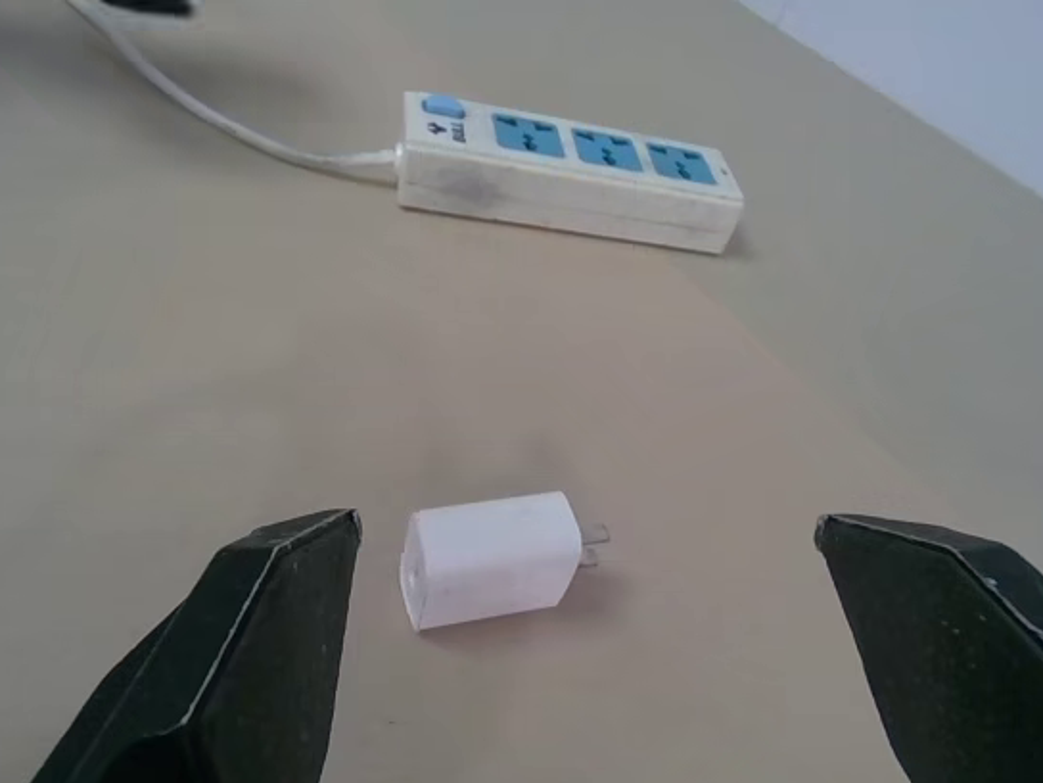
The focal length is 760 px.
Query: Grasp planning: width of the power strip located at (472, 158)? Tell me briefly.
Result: Somewhere near 5.5 centimetres.
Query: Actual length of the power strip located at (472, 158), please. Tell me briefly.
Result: 17.0 centimetres end to end.
